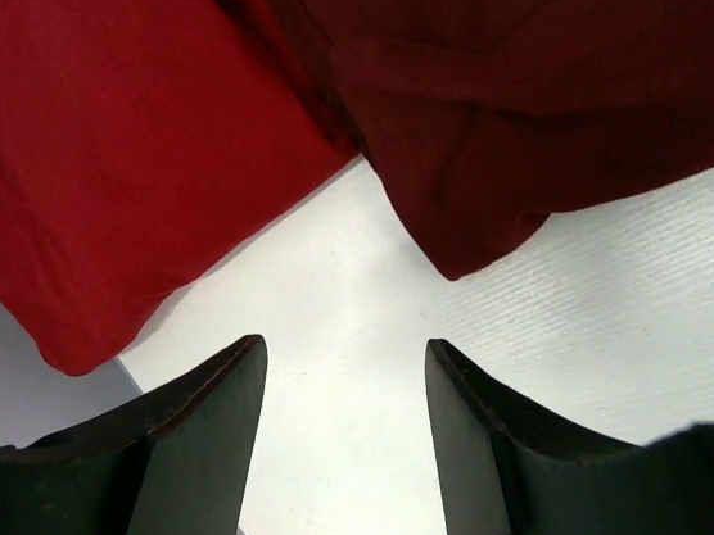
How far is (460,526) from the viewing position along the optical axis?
0.098 meters

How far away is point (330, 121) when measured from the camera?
8.54 inches

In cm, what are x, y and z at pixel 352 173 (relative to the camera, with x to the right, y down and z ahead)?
(-0.2, -4.4, 23.8)

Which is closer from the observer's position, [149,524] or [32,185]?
[149,524]

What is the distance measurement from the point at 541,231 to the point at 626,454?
0.185m

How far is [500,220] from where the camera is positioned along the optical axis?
19.3 cm

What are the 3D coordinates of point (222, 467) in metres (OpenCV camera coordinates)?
(-0.029, 0.044, 0.107)

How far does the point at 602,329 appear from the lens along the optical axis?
0.217 m

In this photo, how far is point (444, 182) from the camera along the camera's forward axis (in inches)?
7.82

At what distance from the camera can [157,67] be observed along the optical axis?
0.670ft

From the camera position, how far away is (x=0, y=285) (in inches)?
12.25

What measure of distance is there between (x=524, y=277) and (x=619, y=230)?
0.043 m

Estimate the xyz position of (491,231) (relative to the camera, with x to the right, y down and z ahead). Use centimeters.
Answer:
(5.3, -1.4, 19.9)

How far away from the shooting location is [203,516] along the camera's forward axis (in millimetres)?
94

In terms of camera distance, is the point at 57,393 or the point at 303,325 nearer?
the point at 303,325

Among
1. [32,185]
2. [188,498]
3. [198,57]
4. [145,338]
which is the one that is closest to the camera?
[188,498]

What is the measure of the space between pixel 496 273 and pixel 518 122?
0.235 ft

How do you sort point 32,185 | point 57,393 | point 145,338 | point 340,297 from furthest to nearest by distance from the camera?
point 57,393 > point 145,338 > point 32,185 > point 340,297

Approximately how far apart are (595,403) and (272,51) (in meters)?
0.214

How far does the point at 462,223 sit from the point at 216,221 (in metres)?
0.111

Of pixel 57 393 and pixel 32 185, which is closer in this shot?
pixel 32 185

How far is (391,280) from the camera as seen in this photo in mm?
249

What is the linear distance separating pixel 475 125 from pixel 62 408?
34.8 centimetres
